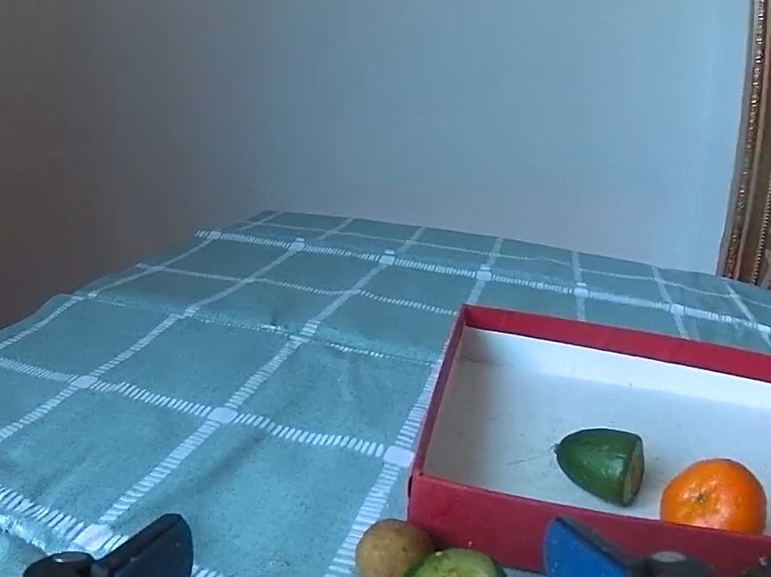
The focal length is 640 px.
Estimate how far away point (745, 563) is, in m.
0.19
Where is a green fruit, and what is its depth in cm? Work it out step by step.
Location: (605, 461)
Opposite edges: (591, 494), (606, 428)
Size in pixels = √((606 − 591)² + (494 − 428)²) = 68 px
Physical size ≈ 2.9 cm
Depth = focal length × physical size ÷ size in pixels = 640 × 2.9 ÷ 68 = 27.3 cm
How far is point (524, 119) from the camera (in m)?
0.84
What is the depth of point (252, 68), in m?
0.83
